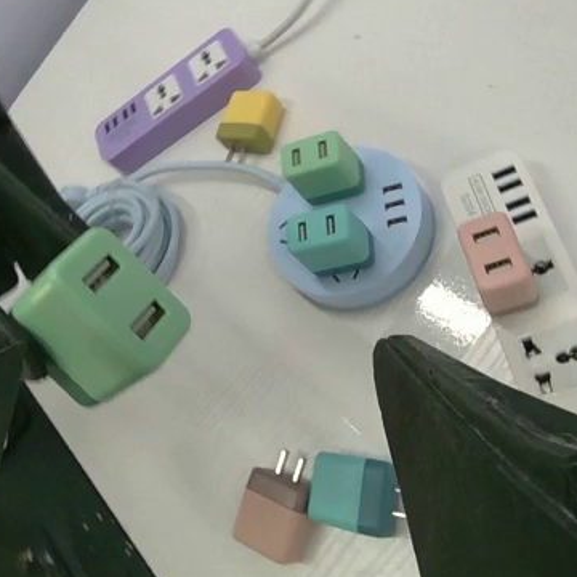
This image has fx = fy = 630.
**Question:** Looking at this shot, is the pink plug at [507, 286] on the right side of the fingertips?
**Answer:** Yes

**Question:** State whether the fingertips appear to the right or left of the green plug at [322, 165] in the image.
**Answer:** Left

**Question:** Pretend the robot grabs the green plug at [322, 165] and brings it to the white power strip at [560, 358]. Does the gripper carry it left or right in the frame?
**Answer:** Right

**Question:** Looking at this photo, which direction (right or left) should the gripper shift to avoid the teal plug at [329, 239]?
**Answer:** Left

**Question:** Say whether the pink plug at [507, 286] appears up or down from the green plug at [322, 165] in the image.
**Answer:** Down

